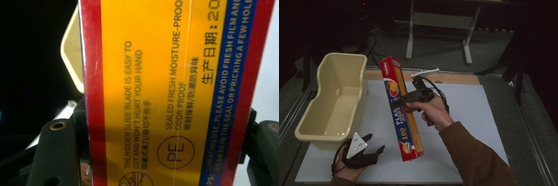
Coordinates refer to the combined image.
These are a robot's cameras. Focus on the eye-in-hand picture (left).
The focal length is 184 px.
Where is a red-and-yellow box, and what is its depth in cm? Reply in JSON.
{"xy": [169, 81], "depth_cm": 6.4}
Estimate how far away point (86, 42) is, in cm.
6.1
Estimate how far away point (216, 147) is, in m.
0.072
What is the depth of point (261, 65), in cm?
24.5
